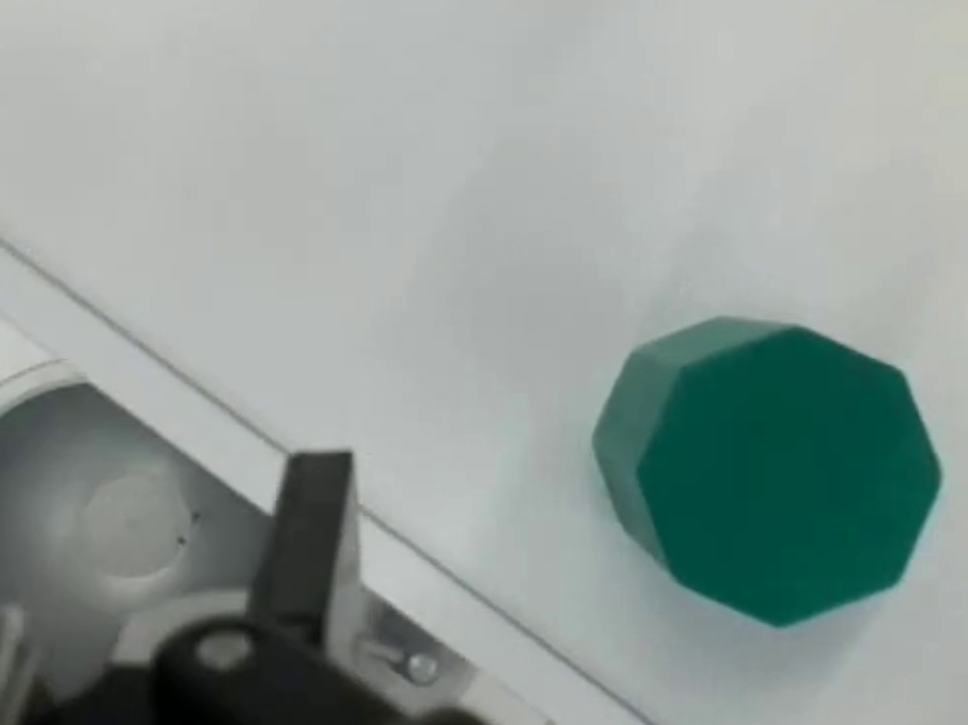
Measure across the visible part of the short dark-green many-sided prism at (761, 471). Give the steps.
Actual size ~ 3.7 cm
Edge pixels: (706, 596), (821, 337)
Apparent size = sqrt((821 - 706)**2 + (596 - 337)**2) = 283 px
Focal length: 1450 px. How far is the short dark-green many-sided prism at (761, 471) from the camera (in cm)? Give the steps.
Depth = focal length * actual size / apparent size = 1450 * 3.7 / 283 = 19.0 cm
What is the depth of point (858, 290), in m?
0.233
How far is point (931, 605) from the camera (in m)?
0.238
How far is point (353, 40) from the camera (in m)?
0.225
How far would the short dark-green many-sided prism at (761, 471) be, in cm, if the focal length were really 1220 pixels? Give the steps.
Depth = focal length * actual size / apparent size = 1220 * 3.7 / 283 = 16.0 cm
